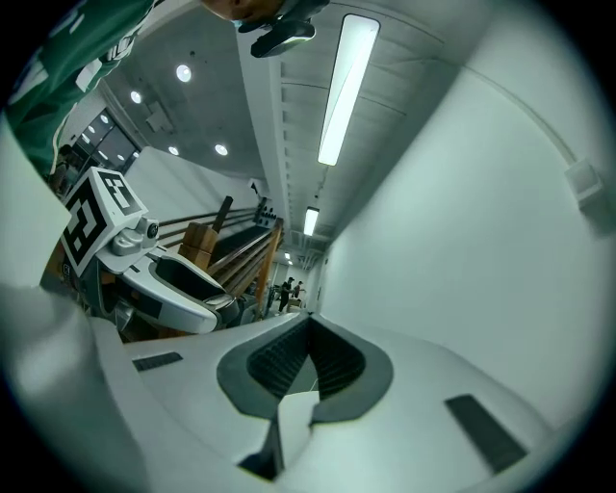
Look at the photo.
Which is the more distant of point 411,226 and point 322,158? Answer in JSON.
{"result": "point 322,158"}
Measure the straight-line distance from point 322,158 to point 303,352. In centimetres, please. Roughly is fine. Answer in JSON.
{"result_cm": 136}
Between point 399,123 and point 371,146, how much farther out is the latter, in centimetres? Roughly is fine. Answer in JSON.
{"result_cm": 36}
Does the camera see point 303,352 at a greater distance than point 290,117? Answer in JSON.
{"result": false}
Where along the depth axis is point 349,261, counting from the camera, in centimetres? Roughly is fine. Answer in JSON.
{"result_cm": 177}
What's the as-the-crow-flies distance from point 399,123 to point 349,261, in centimetres? Roughly is fine. Answer in JSON.
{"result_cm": 153}
